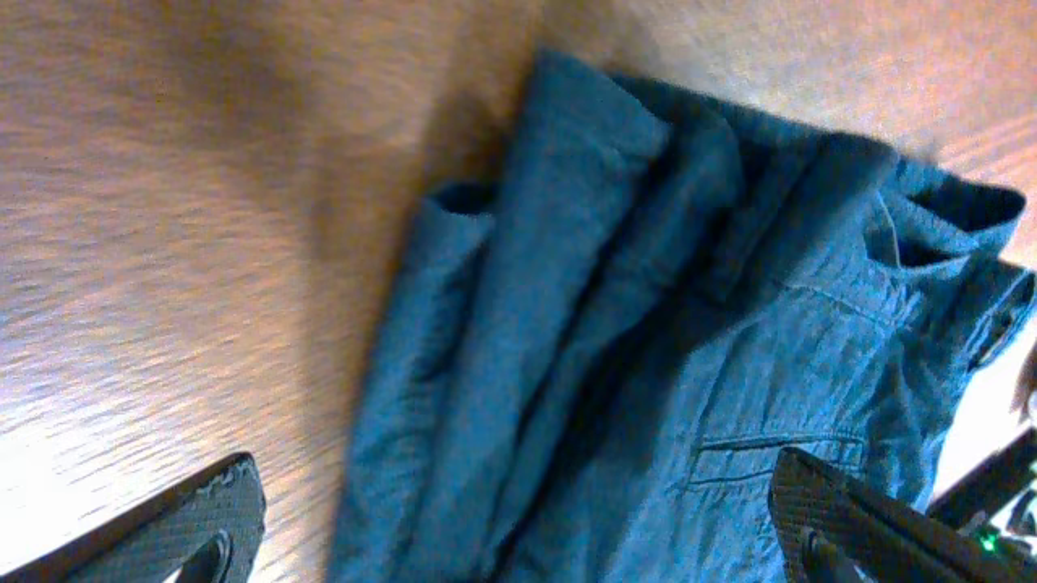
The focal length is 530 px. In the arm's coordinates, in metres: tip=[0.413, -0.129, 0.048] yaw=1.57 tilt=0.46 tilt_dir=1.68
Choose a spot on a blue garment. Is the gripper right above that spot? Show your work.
Blue garment: pixel (718, 290)
Going straight down, the gripper lands at: (428, 347)
Error right in the image ≈ 0.082 m
Error up in the image ≈ 0.009 m
Image right, in the arm's axes = (cos(yaw), sin(yaw)) = (cos(1.57), sin(1.57)) = (0.001, 1.000)
Image up, in the arm's axes = (-sin(yaw), cos(yaw)) = (-1.000, 0.001)
Move = error right · image right + error up · image up = 0.082 · (0.001, 1.000) + 0.009 · (-1.000, 0.001) = (-0.009, 0.082) m
New position = tip + move = (0.413, -0.129) + (-0.009, 0.082) = (0.404, -0.047) m
Length of the move = √((-0.009)² + 0.082²) = 0.082 m
Lined up (within 0.02 m)? 0.082 ≥ 0.02, so no
